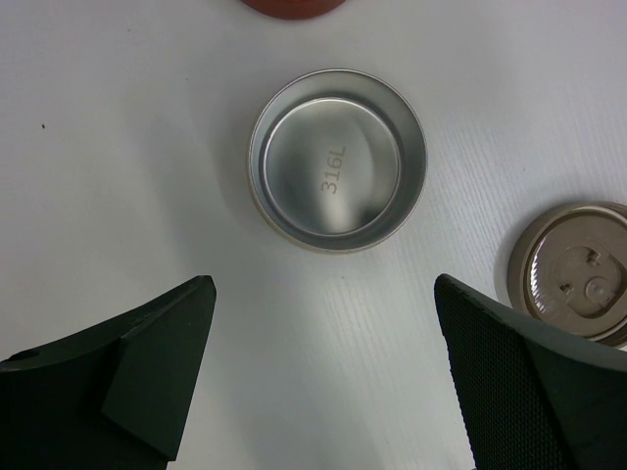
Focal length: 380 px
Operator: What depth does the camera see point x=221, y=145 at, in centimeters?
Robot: ~27.5 cm
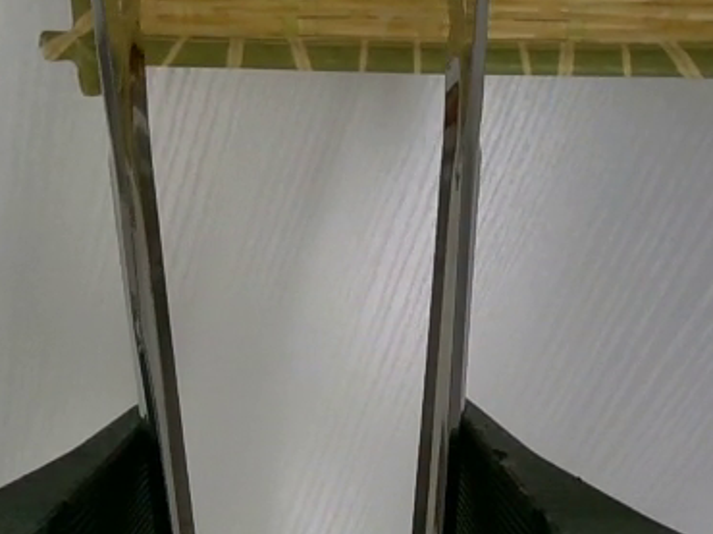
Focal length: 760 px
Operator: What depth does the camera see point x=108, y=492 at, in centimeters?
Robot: ~9.4 cm
